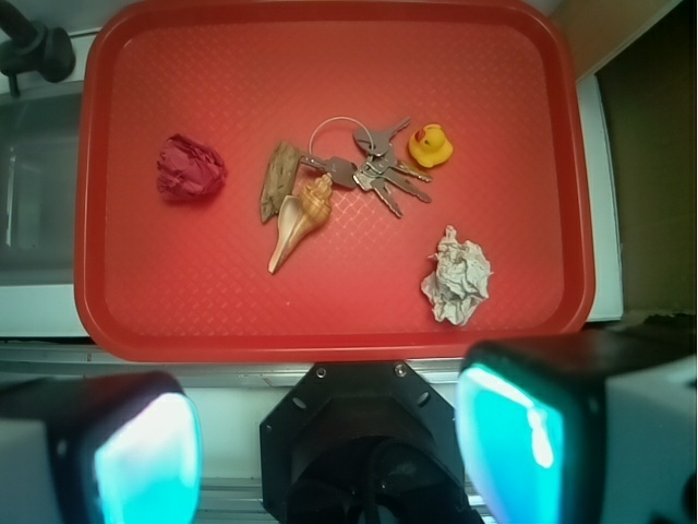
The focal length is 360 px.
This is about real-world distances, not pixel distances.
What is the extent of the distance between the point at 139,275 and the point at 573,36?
41.0 cm

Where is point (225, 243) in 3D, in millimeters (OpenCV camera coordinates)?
(-85, -19, 287)

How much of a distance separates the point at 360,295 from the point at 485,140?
16.9cm

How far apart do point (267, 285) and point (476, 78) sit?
25.1cm

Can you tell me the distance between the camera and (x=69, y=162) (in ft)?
0.959

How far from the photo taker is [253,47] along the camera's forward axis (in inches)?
11.79

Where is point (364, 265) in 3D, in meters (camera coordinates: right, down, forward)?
(0.027, -0.001, 0.288)

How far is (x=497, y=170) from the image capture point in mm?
297

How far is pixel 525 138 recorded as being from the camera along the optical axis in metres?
0.300

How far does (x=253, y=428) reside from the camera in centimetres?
28.0

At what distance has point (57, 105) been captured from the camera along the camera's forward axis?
295mm

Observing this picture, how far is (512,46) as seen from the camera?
30.5cm

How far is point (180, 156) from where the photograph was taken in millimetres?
264

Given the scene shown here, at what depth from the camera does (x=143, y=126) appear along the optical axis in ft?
0.958

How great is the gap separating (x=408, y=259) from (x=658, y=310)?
0.206m

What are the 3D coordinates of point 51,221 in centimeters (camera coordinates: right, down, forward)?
(-23.7, -3.9, 28.9)

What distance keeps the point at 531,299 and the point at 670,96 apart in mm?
190

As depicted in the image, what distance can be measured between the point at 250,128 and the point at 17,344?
26.9 centimetres
